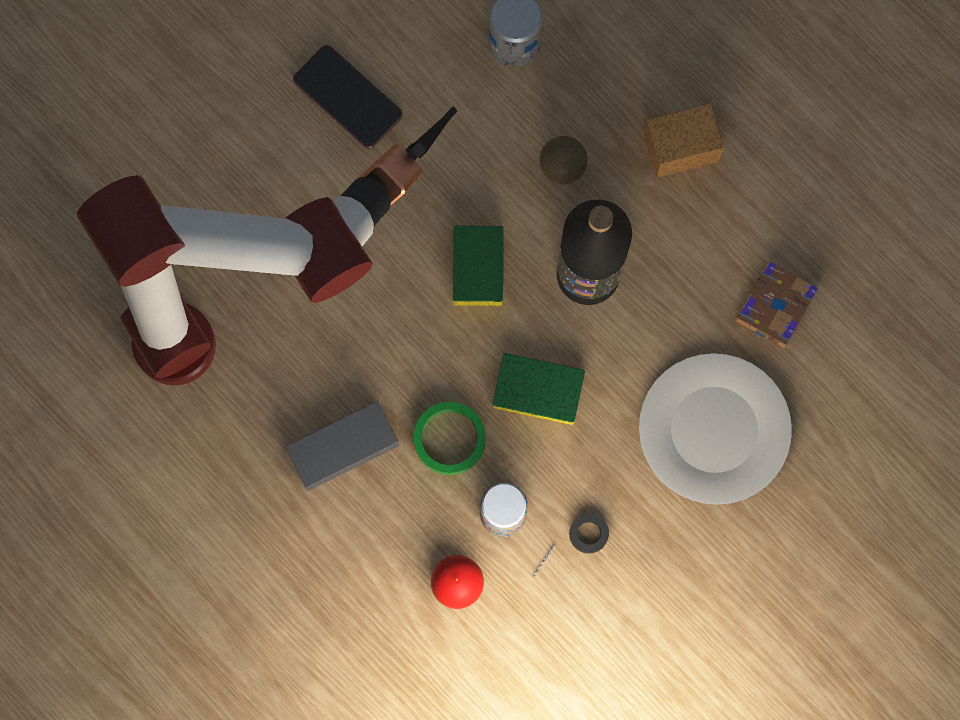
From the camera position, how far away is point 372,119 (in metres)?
2.95

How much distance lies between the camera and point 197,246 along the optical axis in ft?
7.72

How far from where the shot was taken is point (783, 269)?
289.5 centimetres

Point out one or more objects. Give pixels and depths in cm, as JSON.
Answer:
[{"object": "can", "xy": [515, 31], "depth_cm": 286.9}]

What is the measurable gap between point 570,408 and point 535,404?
1.87 inches

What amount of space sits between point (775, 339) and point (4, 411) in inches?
41.50

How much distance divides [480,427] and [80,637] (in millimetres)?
604

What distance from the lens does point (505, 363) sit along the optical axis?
9.414ft

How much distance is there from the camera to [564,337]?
290.3 cm

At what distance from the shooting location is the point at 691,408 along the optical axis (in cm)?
288.1

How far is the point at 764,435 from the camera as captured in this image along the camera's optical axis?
287.1 cm

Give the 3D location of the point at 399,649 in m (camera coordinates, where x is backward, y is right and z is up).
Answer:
(-2.825, -0.107, -0.386)

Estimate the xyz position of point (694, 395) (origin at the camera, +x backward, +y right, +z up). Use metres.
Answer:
(-2.884, 0.292, -0.048)

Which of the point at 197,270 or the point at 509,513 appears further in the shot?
the point at 197,270

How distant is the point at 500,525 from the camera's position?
2.74 meters

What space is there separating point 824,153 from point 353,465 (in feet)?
2.58
